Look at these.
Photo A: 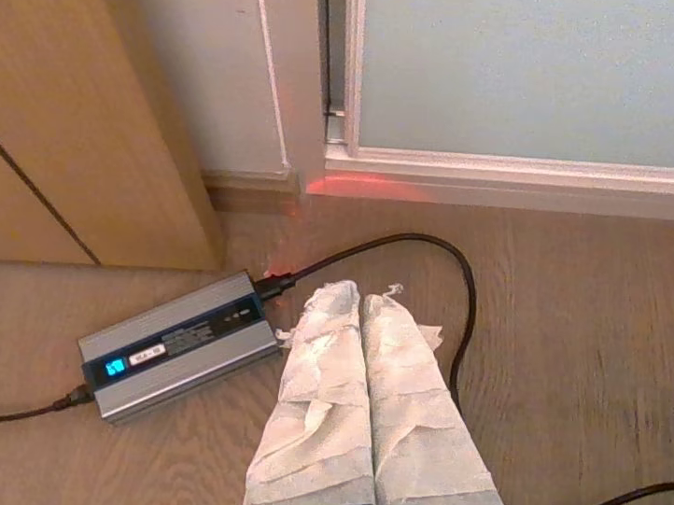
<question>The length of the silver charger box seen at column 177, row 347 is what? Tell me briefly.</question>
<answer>It's 0.223 metres long.</answer>
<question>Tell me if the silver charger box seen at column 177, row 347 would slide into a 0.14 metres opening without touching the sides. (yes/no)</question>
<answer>yes</answer>
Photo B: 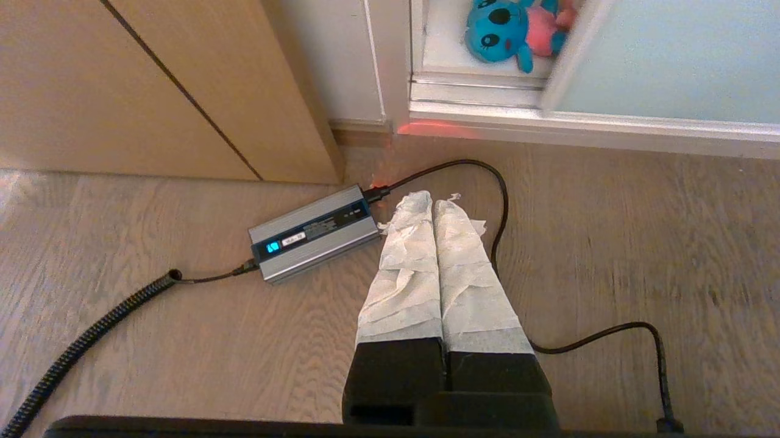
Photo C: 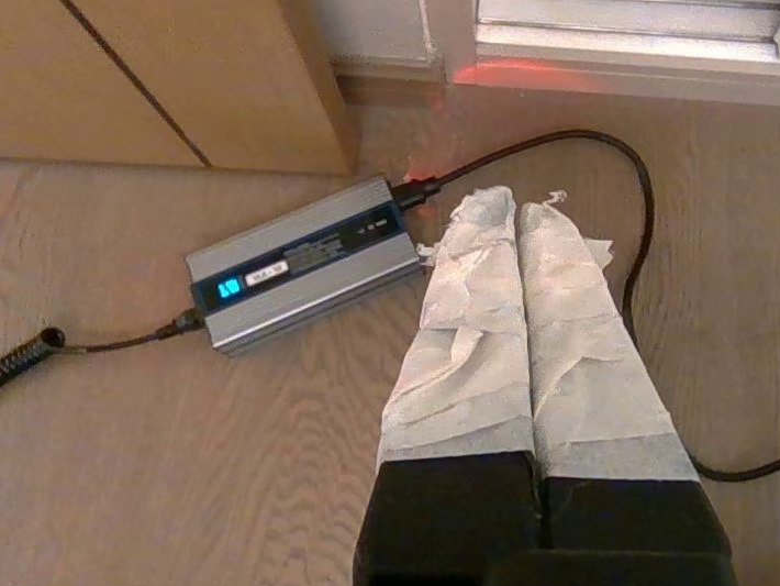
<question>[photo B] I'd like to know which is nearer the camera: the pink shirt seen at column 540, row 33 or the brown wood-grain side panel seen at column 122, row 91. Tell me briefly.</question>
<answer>The brown wood-grain side panel is closer to the camera.</answer>
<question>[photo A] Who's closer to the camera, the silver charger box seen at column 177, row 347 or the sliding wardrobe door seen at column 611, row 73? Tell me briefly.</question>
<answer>The sliding wardrobe door is closer.</answer>
